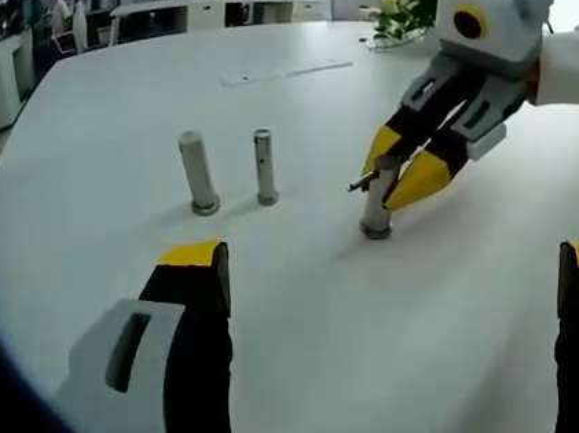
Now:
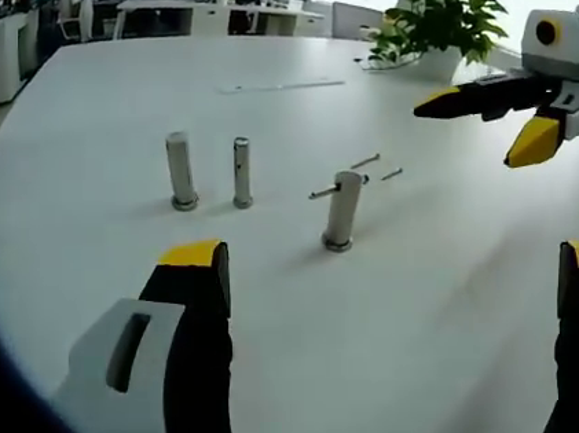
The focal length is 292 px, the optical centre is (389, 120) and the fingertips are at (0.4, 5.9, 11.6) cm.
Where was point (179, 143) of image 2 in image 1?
[194, 143]
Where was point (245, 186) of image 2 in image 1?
[269, 181]
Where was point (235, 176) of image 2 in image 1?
[258, 172]
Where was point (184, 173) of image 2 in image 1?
[202, 175]
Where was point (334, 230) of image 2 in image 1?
[373, 217]
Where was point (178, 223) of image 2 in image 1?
[199, 228]
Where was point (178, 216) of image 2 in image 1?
[198, 221]
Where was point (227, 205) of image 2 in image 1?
[251, 203]
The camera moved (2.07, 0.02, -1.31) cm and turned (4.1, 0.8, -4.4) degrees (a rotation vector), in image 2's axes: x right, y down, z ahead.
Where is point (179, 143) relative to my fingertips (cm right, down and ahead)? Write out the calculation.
Same point in image 1: (194, 143)
Lens distortion: too large to triangulate
Estimated depth: about 18.0 cm
Right of the camera: about -16.0 cm
Down from the camera: about 1.8 cm
Offset = (right, down, depth) - fingertips = (-16.0, 1.8, 18.0) - (0.4, 5.9, 11.6) = (-16.4, -4.1, 6.4) cm
If I closed now, would that point be between the fingertips? no
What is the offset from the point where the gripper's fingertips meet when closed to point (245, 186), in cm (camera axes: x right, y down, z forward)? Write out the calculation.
Same point in image 1: (269, 181)
Lens distortion: too large to triangulate
Estimated depth: about 22.1 cm
Right of the camera: about -12.2 cm
Down from the camera: about 5.6 cm
Offset = (right, down, depth) - fingertips = (-12.2, 5.6, 22.1) - (0.4, 5.9, 11.6) = (-12.6, -0.3, 10.5) cm
If I closed now, would that point be between the fingertips? no
